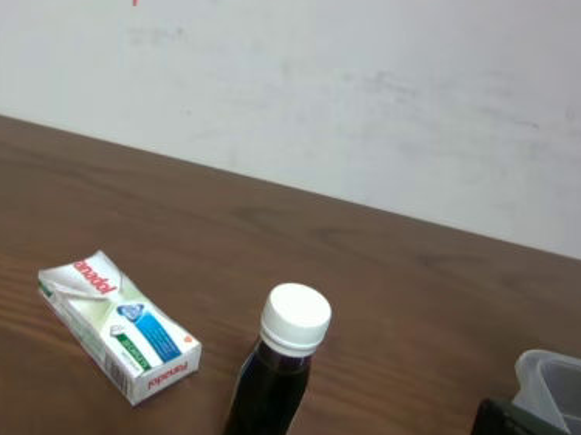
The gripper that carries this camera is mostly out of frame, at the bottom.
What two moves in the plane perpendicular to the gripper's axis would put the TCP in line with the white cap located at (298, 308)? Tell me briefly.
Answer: The gripper should go 3.5 cm right and 4.9 cm down.
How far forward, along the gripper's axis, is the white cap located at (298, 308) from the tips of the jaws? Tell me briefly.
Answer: About 11.8 cm.
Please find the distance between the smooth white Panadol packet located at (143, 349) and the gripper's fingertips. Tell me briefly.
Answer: Looks like 20.6 cm.
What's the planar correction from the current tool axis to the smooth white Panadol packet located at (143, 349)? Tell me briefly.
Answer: It's 4.5 cm left and 11.0 cm down.
